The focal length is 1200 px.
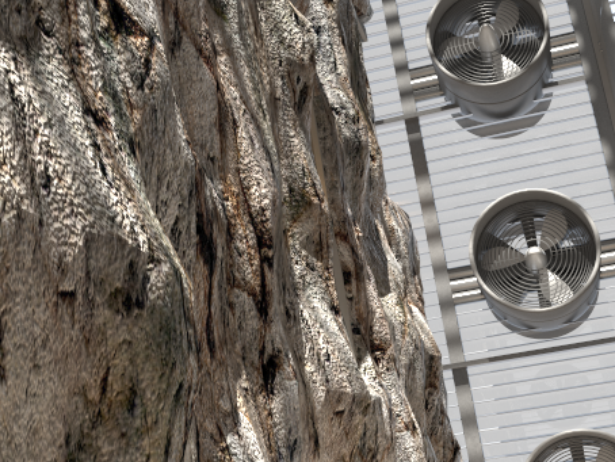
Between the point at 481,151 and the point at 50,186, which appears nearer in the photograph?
the point at 50,186

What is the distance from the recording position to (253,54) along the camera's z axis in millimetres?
7127

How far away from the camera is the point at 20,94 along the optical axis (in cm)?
338

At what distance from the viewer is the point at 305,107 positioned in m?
8.04

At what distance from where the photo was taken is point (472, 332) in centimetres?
1692

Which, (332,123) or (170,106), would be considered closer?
(170,106)

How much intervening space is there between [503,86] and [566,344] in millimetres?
3517

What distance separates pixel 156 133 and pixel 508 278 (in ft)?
38.1

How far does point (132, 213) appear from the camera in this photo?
147 inches

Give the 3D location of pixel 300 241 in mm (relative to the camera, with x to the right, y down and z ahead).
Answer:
(-50, 67, 7551)

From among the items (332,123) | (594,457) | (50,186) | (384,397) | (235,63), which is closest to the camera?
(50,186)

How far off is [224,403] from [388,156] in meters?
12.8

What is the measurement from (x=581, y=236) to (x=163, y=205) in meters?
11.7

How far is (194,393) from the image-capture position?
3.96 metres

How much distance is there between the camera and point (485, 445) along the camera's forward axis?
1634 cm

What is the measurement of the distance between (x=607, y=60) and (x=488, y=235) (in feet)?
9.26

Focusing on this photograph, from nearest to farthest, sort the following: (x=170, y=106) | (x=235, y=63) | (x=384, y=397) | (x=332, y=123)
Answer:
(x=170, y=106) < (x=235, y=63) < (x=384, y=397) < (x=332, y=123)

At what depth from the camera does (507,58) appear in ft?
54.0

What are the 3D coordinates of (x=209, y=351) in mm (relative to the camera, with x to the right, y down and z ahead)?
(-417, 510, 5091)

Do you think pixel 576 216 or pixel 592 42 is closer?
pixel 576 216

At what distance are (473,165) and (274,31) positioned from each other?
9.81 metres

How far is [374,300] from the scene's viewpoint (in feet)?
33.6

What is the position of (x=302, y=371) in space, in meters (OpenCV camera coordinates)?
(-0.03, 0.79, 6.79)
